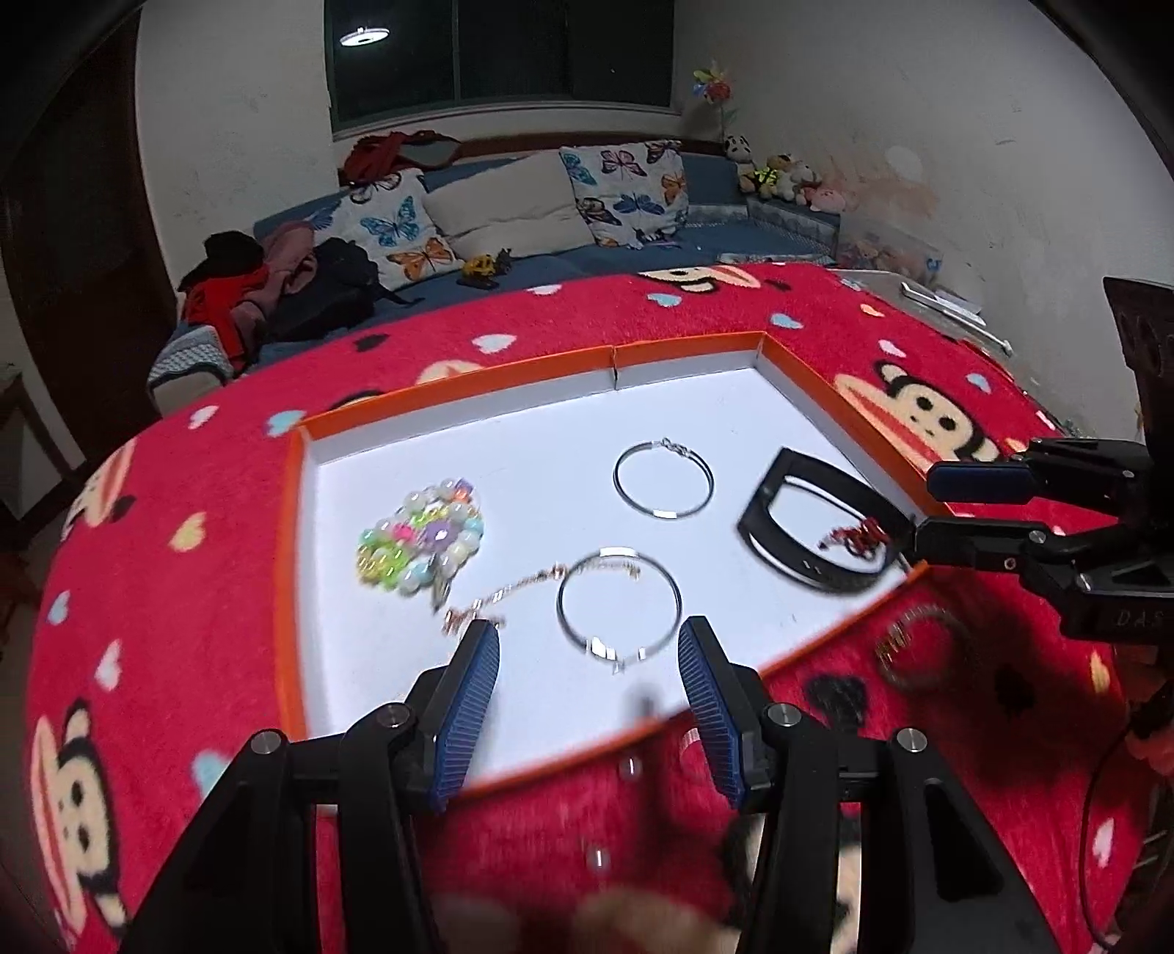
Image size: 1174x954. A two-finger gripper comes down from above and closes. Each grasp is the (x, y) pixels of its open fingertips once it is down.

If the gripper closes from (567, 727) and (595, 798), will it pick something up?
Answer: Yes

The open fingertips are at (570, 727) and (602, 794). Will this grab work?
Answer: Yes

